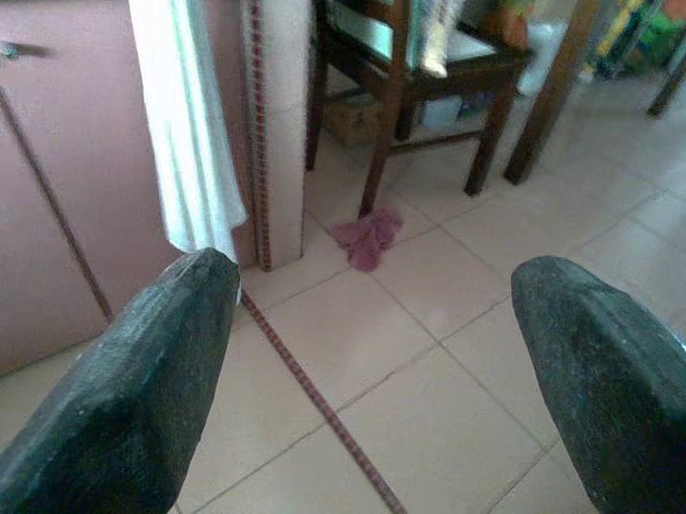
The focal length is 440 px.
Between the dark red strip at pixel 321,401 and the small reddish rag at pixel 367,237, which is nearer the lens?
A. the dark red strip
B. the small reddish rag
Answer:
A
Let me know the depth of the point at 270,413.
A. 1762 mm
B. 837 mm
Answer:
B
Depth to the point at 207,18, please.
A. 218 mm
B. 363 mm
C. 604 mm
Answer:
C
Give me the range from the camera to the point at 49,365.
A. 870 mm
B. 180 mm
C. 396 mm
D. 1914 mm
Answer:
A
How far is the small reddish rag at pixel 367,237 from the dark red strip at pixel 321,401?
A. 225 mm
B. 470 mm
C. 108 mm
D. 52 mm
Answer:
B
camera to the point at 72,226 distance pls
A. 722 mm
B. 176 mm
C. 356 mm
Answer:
A
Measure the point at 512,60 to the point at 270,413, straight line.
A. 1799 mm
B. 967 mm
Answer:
B
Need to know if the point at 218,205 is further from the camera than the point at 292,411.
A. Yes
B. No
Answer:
B
